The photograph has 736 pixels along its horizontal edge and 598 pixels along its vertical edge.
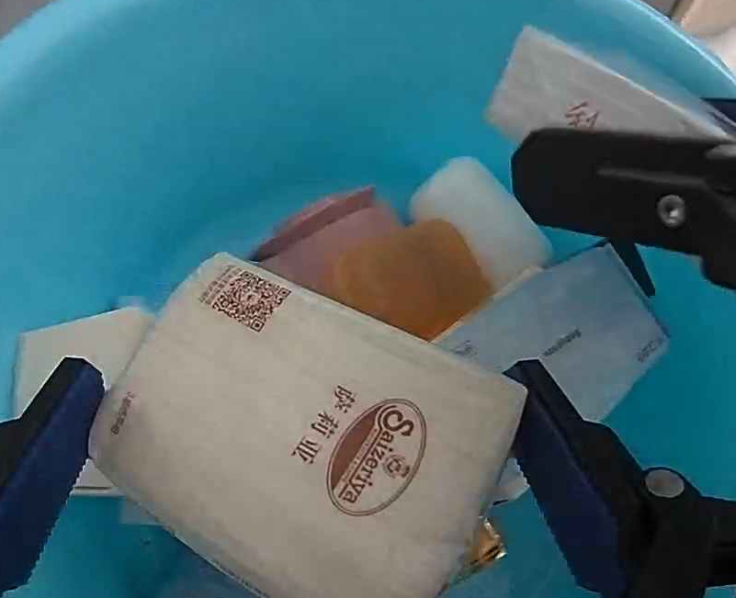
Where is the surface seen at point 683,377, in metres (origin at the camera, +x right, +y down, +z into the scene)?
(0.125, 0.035, 0.198)

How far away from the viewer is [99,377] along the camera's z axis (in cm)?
10.5

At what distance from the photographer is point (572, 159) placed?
9.6cm

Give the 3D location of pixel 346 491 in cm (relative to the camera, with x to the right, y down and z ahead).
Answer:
(-0.3, 3.4, 9.4)

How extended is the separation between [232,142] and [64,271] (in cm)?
7.6

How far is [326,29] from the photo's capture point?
0.18 metres

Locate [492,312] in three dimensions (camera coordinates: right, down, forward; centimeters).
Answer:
(3.5, 0.4, 15.8)

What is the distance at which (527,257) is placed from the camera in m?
0.22

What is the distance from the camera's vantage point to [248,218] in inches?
8.80

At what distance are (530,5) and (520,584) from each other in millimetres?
218

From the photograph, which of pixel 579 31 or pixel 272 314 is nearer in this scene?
pixel 272 314

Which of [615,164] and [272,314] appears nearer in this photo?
[615,164]

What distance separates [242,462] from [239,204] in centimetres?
14.2

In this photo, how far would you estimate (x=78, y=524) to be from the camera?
6.29 inches

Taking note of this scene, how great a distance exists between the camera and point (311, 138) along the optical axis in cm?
21.1

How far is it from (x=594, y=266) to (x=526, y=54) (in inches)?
3.40

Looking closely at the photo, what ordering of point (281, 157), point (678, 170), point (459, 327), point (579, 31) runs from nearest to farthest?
point (678, 170) → point (459, 327) → point (579, 31) → point (281, 157)

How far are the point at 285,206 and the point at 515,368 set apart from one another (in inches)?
5.59

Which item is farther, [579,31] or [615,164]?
[579,31]

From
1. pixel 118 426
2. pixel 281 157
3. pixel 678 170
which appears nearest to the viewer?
pixel 678 170

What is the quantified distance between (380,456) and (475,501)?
19mm

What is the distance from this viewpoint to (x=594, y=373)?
0.15m

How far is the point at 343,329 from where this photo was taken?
0.11 metres
